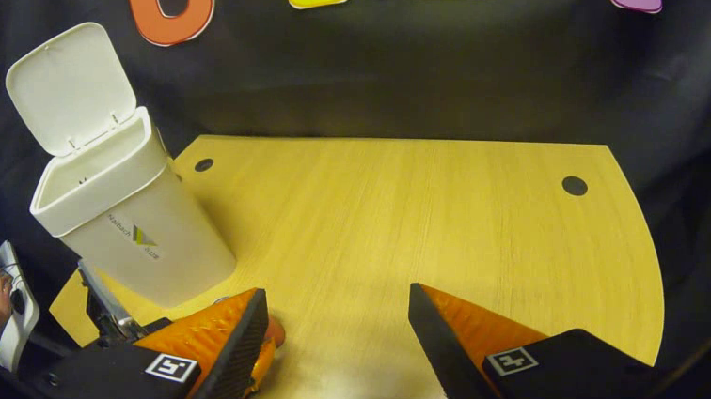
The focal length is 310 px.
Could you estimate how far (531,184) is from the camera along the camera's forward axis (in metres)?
0.496

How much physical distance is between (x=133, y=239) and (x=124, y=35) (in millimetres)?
673

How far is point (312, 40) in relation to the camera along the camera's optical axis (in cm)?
47.6

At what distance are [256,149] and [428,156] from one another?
1.339 feet

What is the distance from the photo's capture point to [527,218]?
1.476 ft

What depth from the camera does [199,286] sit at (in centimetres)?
42.2

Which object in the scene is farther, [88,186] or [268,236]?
[268,236]

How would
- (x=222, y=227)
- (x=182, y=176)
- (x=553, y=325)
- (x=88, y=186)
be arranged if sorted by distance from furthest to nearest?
(x=182, y=176) → (x=222, y=227) → (x=553, y=325) → (x=88, y=186)

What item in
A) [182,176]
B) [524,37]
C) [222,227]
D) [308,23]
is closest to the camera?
[524,37]

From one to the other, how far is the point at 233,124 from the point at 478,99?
0.576 meters

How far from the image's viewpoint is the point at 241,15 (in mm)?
447

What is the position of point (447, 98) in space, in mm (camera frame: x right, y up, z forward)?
(177, 212, 524)

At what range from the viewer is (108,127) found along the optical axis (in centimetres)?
35.0

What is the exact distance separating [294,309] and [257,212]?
0.766 ft

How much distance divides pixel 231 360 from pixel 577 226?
528 millimetres

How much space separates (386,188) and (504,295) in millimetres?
296

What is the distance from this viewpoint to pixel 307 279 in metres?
0.444

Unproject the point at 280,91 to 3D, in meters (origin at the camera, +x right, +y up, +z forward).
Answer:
(-0.157, 0.256, 0.586)

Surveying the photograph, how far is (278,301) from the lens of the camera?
42.1 centimetres

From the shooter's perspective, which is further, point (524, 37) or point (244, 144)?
point (244, 144)

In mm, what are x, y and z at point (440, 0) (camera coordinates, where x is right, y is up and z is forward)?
(142, 346, 364)

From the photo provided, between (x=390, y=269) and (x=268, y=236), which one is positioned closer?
(x=390, y=269)

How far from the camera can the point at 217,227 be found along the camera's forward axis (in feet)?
1.775
